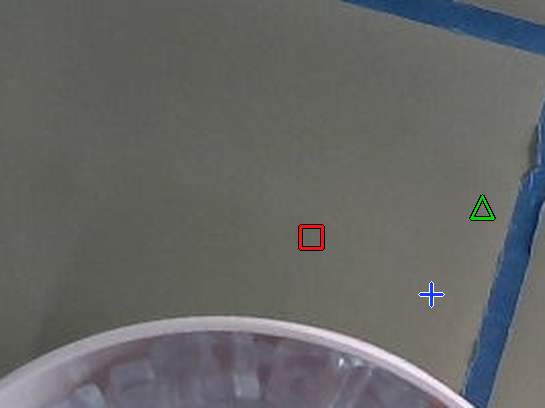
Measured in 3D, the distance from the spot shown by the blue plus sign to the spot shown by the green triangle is 3.6 cm.
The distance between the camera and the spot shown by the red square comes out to 33.3 cm.
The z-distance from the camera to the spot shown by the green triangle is 32.1 cm.
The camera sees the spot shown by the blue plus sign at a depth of 32.6 cm.
